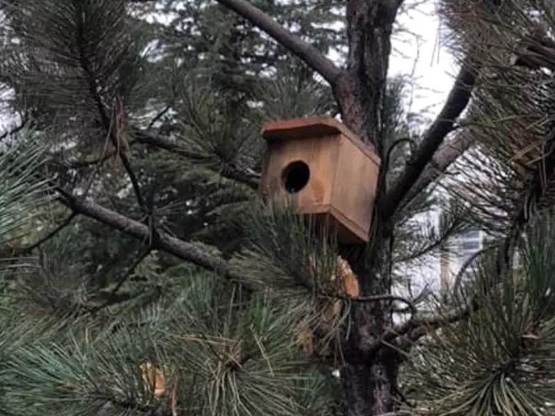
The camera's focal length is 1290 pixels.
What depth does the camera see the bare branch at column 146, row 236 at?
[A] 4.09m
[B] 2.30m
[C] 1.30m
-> [B]
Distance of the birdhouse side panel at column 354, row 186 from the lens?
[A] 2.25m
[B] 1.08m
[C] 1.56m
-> [A]
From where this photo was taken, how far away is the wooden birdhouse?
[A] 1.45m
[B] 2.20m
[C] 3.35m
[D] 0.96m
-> [B]
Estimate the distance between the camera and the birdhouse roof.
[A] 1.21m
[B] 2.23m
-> [B]
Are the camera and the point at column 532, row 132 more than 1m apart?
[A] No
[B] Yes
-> [B]
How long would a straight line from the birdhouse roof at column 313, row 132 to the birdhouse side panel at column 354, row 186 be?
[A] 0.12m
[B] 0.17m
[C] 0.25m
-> [A]
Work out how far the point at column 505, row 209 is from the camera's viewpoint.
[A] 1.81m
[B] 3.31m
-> [A]
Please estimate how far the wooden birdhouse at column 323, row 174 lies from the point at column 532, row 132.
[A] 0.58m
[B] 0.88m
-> [A]
